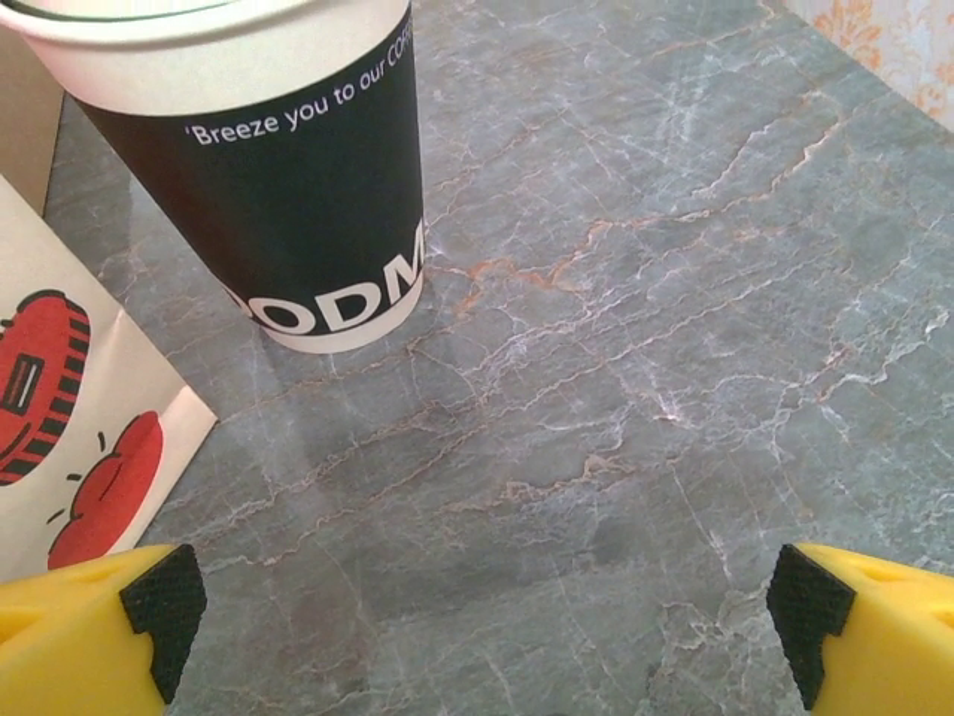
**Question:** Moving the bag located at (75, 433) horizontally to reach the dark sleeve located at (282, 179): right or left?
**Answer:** right

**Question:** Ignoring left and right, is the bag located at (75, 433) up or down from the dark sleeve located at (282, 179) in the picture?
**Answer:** down

